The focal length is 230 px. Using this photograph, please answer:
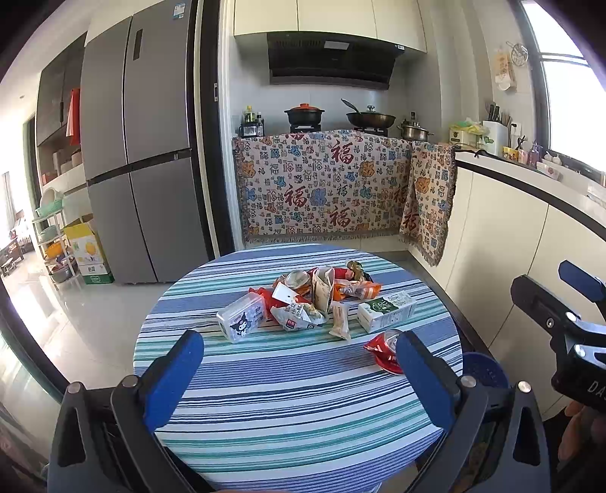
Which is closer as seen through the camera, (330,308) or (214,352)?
(214,352)

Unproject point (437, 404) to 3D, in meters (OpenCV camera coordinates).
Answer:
(0.051, 0.052, 0.063)

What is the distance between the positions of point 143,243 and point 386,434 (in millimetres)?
1463

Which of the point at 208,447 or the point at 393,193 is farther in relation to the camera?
the point at 393,193

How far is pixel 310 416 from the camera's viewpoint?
0.894 ft

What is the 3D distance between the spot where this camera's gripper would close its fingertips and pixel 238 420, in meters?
0.24

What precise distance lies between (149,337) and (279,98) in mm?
1668

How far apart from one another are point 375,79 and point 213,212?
147.7 cm

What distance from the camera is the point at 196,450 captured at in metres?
0.21

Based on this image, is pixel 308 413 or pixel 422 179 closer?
pixel 308 413

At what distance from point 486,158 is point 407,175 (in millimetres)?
560

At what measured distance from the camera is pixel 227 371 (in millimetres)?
339

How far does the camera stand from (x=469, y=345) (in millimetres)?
841

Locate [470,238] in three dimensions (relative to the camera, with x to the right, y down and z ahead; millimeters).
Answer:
(762, -113, 828)

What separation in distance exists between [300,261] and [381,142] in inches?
33.98

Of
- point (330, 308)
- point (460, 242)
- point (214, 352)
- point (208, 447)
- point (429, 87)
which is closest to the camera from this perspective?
point (208, 447)

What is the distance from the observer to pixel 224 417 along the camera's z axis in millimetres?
265

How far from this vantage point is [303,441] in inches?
9.35

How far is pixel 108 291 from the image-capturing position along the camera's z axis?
4.289 feet

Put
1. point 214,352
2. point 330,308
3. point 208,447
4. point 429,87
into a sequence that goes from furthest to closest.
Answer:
point 429,87 → point 330,308 → point 214,352 → point 208,447

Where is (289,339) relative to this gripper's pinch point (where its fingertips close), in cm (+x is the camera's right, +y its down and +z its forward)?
(-1.6, 10.1, 27.4)

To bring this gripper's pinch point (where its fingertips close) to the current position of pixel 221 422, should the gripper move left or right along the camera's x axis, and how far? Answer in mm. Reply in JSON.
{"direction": "left", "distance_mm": 108}

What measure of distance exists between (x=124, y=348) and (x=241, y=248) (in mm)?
877

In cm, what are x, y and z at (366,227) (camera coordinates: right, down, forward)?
(39.4, -21.3, 131.4)

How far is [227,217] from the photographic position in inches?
45.37

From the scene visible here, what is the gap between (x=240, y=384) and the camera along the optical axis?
1.043 ft

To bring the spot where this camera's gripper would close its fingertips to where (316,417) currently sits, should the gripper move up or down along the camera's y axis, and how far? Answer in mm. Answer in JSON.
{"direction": "down", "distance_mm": 177}
